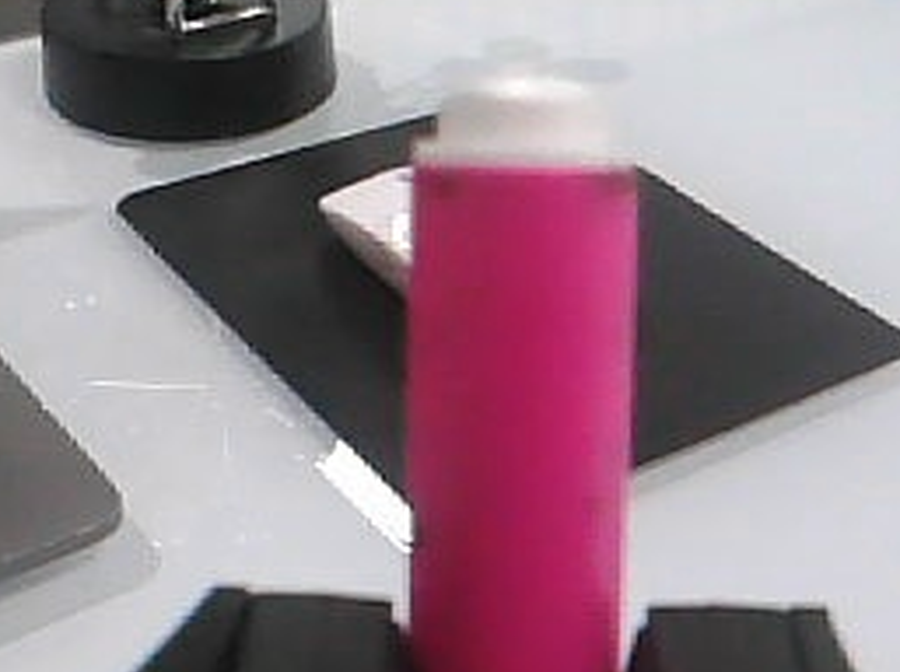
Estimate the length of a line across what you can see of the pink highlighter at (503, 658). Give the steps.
Actual span ~ 1.3 cm
Edges: (416, 656), (619, 662)
Span in pixels = sqrt((619 - 416)**2 + (662 - 656)**2) = 203 px
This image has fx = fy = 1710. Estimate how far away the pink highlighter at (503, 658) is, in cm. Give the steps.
Depth = focal length * actual span / span in pixels = 1710 * 1.3 / 203 = 11.0 cm
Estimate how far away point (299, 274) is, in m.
0.517
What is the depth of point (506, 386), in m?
0.104
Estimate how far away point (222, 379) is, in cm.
47.4
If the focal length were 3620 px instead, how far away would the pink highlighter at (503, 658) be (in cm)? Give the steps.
Depth = focal length * actual span / span in pixels = 3620 * 1.3 / 203 = 23.2 cm
